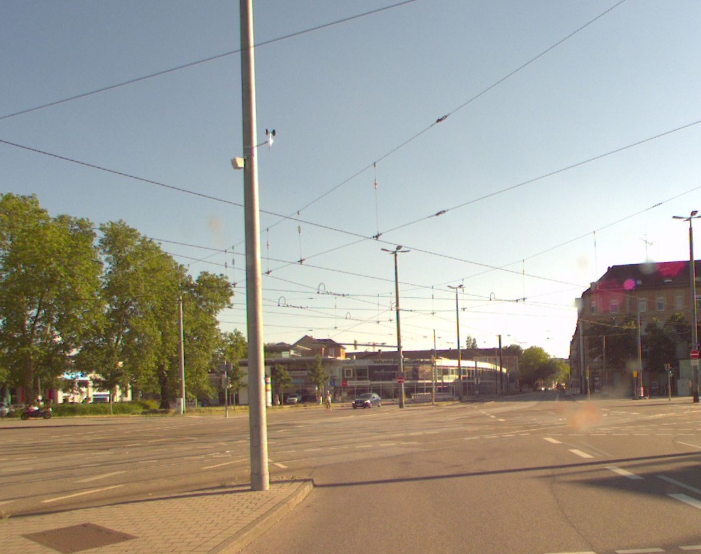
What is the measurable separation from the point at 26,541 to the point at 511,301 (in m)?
22.3

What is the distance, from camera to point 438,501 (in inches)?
301

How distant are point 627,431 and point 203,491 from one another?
47.2ft

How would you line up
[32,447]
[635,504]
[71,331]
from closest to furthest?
[635,504], [32,447], [71,331]

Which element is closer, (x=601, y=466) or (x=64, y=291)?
(x=601, y=466)

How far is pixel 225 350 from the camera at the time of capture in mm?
72895

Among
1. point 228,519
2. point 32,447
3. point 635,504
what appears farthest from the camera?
point 32,447

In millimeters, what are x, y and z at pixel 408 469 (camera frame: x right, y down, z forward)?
(1153, 3695, 10784)

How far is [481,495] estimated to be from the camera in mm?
8026

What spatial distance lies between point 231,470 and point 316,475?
2218 millimetres

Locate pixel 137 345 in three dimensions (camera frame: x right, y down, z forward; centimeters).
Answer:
(-2078, 715, 6153)

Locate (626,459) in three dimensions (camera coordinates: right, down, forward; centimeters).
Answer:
(597, 381, 1121)

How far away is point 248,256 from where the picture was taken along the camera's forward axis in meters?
9.02

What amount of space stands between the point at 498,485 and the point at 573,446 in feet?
19.6

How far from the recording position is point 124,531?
20.1 feet

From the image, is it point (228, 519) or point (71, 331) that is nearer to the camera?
point (228, 519)

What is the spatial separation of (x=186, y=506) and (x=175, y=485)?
9.51ft

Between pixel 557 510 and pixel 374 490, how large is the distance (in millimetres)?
3039

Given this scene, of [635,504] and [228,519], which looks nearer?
[228,519]

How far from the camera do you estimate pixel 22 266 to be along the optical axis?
176ft

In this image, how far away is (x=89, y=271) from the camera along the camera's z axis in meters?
54.7

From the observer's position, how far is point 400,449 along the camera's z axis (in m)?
14.3

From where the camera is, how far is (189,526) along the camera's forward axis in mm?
6180
